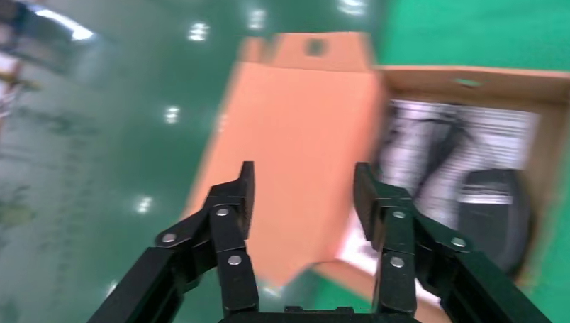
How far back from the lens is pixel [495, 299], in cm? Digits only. 8.1
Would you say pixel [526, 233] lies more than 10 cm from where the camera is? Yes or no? Yes.
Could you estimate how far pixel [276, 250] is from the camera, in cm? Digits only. 36.8
